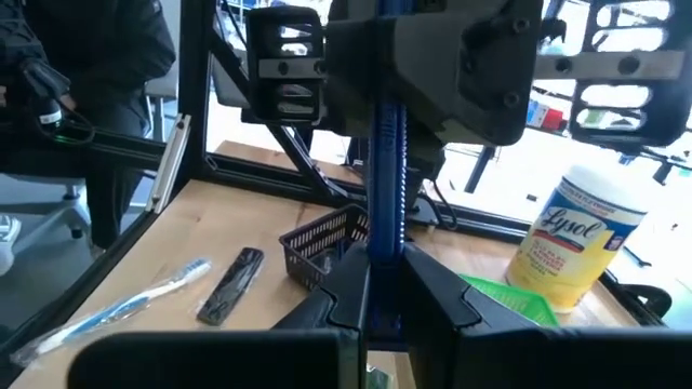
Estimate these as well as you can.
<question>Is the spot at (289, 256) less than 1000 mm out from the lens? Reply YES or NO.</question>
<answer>YES</answer>
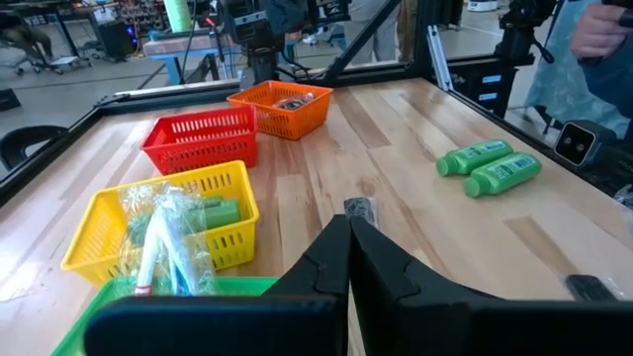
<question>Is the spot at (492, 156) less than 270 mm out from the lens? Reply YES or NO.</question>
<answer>NO</answer>
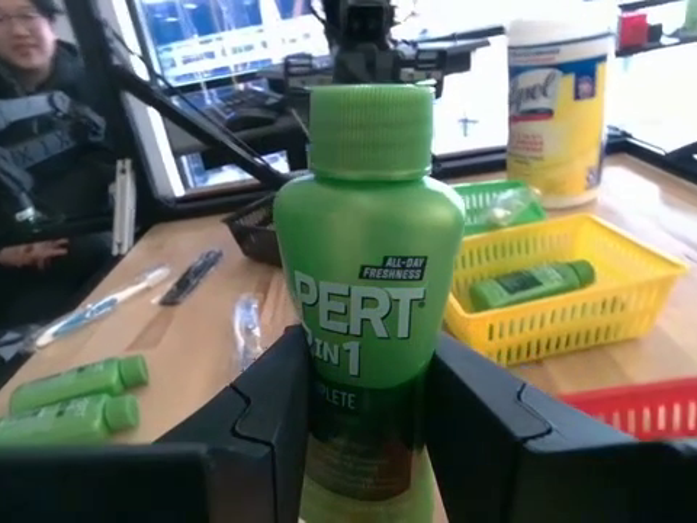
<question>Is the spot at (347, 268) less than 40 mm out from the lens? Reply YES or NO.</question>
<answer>NO</answer>
